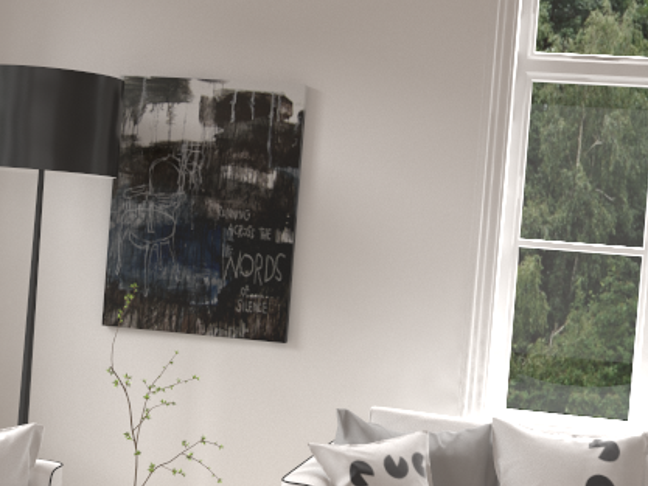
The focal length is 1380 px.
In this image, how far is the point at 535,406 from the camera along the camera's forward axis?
4902 millimetres

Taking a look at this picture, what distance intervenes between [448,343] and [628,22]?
1286 mm

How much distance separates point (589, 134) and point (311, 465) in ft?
5.53

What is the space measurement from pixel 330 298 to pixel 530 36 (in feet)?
3.81

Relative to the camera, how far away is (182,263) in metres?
4.90

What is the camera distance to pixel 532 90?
4.91 meters

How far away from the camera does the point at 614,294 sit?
4857 mm

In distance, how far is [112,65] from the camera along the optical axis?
4990 mm

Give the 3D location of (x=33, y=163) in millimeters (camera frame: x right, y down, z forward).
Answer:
(-905, -247, 4261)

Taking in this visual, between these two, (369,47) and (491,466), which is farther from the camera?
(369,47)

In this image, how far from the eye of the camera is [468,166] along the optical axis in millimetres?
4744

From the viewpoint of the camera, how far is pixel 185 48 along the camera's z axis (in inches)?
194

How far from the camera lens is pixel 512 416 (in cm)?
490

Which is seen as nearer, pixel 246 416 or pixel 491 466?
pixel 491 466

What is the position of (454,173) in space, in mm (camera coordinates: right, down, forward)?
(447, -240, 4754)

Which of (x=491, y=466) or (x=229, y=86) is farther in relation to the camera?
(x=229, y=86)

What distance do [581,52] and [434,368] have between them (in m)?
1.23

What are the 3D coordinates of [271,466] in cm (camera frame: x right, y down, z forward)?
(-19, 79, 487)

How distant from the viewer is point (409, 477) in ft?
12.7

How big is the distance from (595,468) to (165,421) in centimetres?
166

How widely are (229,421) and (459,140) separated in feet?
4.20
